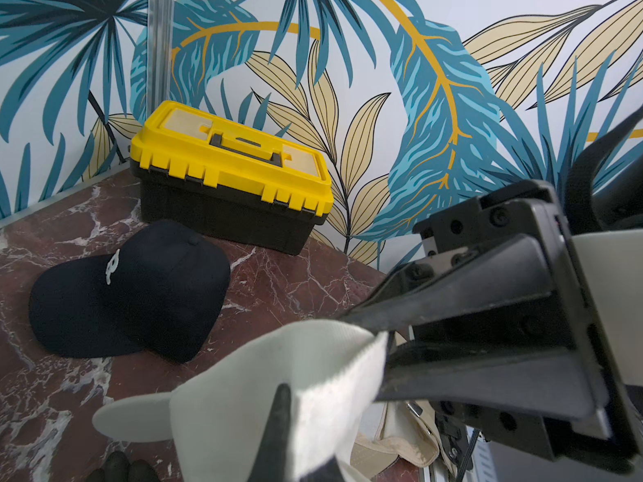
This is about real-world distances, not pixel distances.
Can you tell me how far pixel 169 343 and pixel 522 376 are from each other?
368 millimetres

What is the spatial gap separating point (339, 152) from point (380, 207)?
16.2cm

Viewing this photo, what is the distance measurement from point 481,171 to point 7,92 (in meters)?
0.83

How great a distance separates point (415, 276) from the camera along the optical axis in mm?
139

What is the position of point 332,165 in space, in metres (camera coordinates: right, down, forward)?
(0.023, -0.167, 0.660)

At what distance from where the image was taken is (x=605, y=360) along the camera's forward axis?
11.2 centimetres

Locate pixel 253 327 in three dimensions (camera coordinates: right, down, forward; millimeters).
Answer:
(-115, 134, 449)

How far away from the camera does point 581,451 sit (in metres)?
0.11

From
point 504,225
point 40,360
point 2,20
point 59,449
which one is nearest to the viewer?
point 504,225

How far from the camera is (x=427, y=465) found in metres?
0.40

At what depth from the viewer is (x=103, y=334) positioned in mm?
328

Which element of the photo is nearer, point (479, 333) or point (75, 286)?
point (479, 333)

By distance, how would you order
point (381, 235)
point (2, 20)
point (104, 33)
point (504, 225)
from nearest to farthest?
point (504, 225), point (2, 20), point (104, 33), point (381, 235)

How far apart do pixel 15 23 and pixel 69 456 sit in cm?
51.6

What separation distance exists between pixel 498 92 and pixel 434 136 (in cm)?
11.9

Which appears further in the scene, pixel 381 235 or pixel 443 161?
pixel 381 235

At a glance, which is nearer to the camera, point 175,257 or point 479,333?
point 479,333

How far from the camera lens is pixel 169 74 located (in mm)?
612

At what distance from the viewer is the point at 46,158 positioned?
1.439ft

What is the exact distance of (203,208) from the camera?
1.622 ft

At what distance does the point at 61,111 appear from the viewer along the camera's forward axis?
0.44 meters

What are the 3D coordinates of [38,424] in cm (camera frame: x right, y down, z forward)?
(-29.2, 17.8, 25.6)
